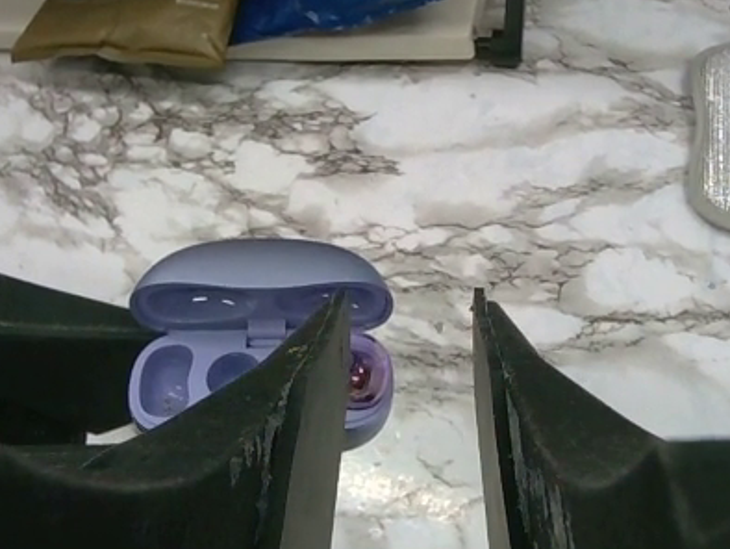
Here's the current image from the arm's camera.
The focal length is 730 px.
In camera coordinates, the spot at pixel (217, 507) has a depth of 0.065 m.
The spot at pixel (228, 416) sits 0.092 m from the camera.
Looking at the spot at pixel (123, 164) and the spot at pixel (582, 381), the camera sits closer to the spot at pixel (582, 381).
